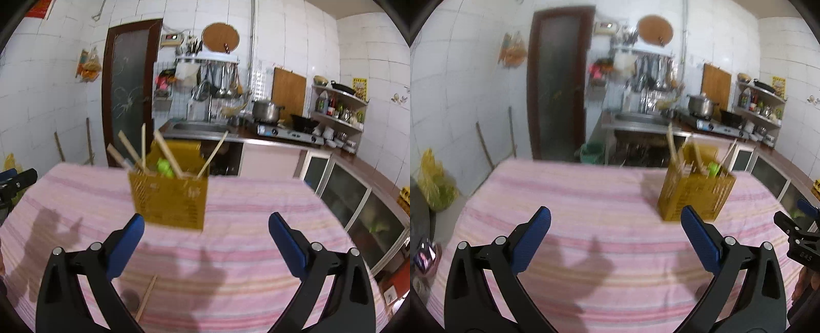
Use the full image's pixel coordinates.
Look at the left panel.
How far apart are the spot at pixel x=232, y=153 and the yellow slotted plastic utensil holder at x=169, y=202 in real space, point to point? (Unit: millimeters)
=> 992 millimeters.
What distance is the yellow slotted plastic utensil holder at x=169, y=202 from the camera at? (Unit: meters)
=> 0.297 meters.
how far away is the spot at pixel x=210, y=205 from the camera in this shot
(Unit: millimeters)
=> 400 millimeters.
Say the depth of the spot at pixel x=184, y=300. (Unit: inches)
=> 7.1 inches.
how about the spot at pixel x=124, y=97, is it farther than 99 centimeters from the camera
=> Yes.
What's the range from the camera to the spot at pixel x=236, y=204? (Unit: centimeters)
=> 40.7 centimeters.
